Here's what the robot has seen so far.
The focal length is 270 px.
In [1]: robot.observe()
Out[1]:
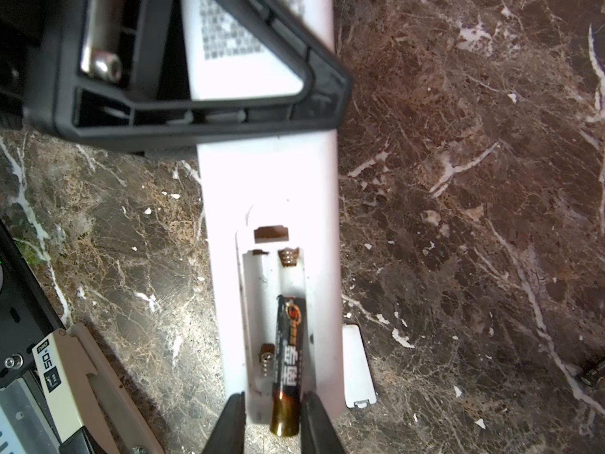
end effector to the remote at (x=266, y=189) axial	0.030 m
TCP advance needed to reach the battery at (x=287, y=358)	0.005 m
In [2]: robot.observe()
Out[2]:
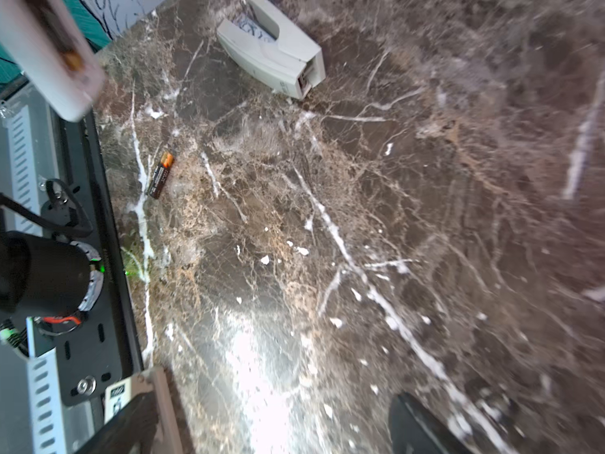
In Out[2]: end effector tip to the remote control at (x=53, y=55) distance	0.234 m
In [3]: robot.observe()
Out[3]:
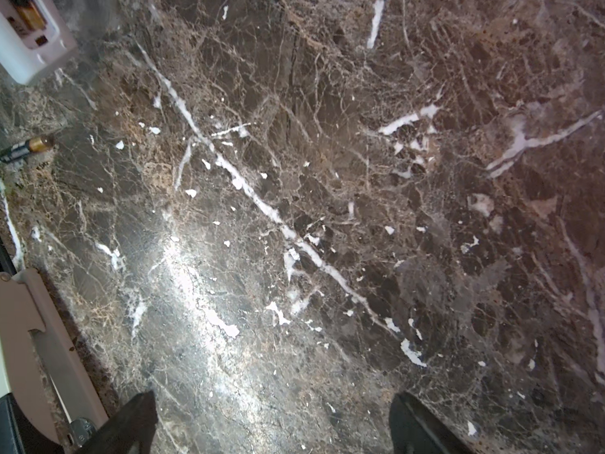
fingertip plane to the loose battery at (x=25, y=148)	0.180 m
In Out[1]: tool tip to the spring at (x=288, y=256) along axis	0.028 m
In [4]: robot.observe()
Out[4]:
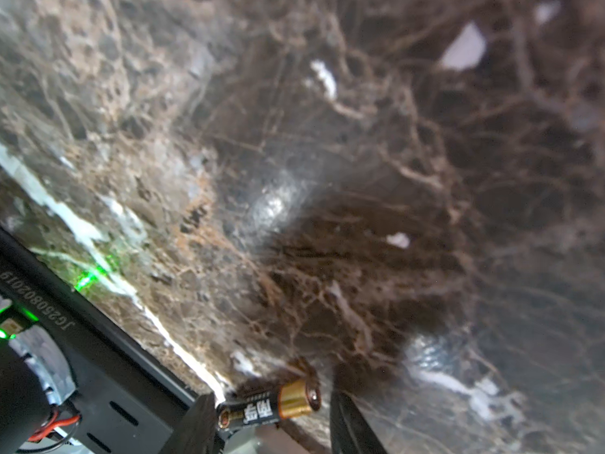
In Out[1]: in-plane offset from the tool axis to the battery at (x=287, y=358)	0.007 m right; 0.017 m up
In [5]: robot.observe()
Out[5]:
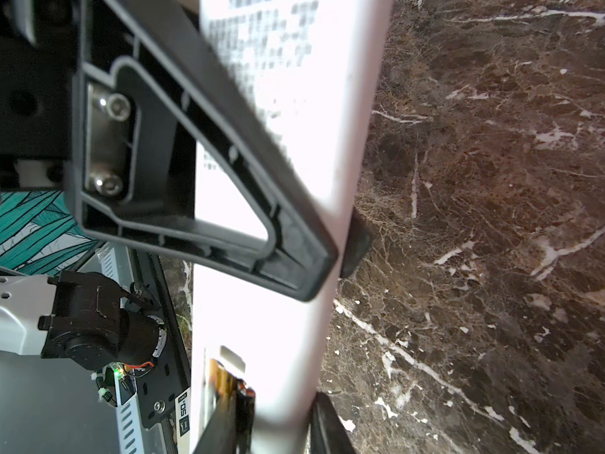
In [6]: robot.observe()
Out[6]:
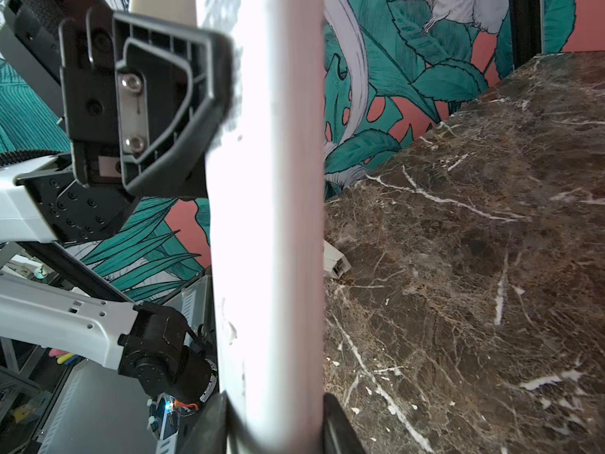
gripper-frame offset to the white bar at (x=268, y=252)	0.000 m right; 0.060 m up; 0.007 m back
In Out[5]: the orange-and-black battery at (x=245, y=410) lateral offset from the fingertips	0.007 m left
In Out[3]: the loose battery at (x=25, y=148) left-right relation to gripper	left
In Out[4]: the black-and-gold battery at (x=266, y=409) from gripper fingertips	0.003 m
